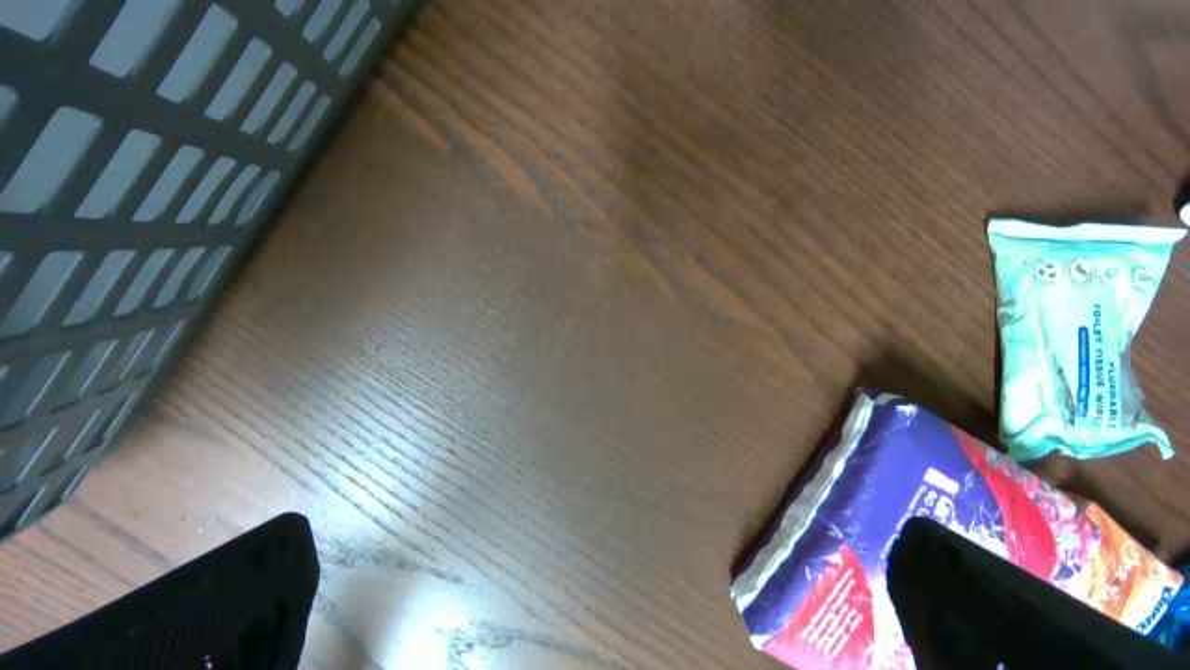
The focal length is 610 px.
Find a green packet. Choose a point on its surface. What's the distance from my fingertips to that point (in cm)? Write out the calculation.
Where the fingertips would meet: pixel (593, 550), depth: about 9.5 cm
Green packet: pixel (1081, 272), depth: about 29.2 cm
Ahead = object depth - fingertip depth = 29.2 - 9.5 = 19.7 cm
Right of the fingertips: about 23.6 cm
Down from the fingertips: about -6.5 cm
Total distance = sqrt(ahead^2 + right^2 + down^2) = sqrt(19.7^2 + 23.6^2 + (-6.5)^2) = 31.4 cm
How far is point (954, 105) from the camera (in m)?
0.308
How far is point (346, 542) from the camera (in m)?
0.306
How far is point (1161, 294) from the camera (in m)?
0.326
